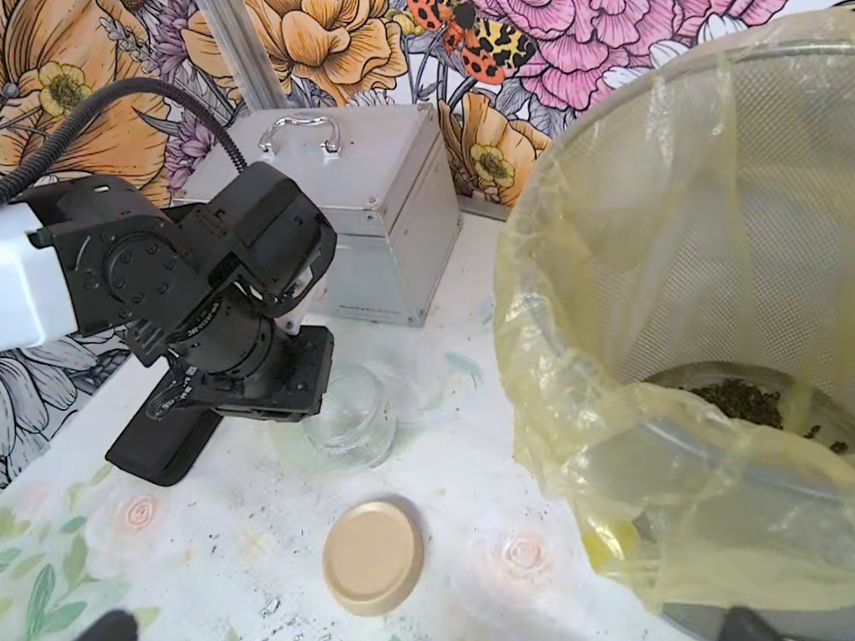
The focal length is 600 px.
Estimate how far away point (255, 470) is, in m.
0.58
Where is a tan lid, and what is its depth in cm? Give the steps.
Location: (373, 549)
Edges: (338, 522), (409, 593)
Size in pixels = sqrt((409 - 338)**2 + (593 - 522)**2) = 100 px
Physical size ~ 8.1 cm
Distance from the camera = focal length * physical size / size in pixels = 600 * 8.1 / 100 = 48.6 cm
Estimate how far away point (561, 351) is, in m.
0.24
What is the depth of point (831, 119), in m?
0.35
